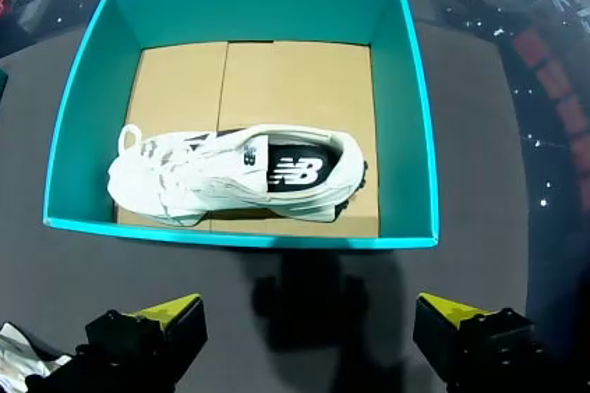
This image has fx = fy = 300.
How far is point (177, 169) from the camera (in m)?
0.267
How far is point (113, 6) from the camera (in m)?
0.261
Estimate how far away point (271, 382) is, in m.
0.327
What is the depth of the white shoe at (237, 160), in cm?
28.1
